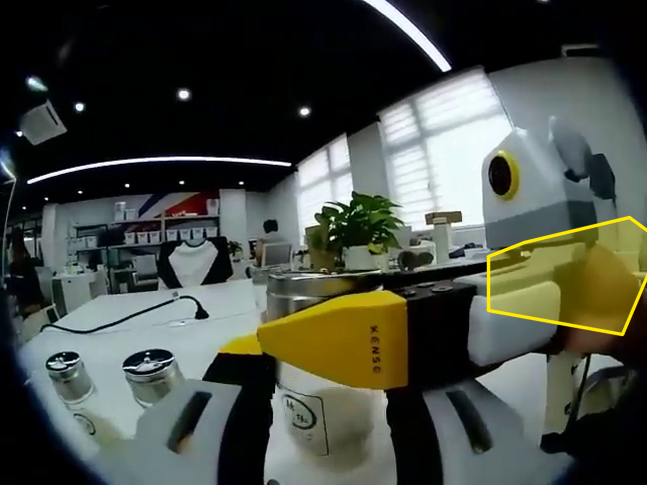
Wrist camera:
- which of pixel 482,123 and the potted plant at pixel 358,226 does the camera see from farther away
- Pixel 482,123
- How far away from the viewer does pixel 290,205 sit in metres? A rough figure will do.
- 4.7m
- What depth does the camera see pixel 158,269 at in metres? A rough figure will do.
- 0.9m
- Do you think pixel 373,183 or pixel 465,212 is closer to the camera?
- Pixel 465,212
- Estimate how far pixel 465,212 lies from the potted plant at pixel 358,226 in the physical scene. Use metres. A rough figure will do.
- 1.7m
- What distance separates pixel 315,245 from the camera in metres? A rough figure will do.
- 0.9m
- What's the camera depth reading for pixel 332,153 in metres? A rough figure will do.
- 3.5m
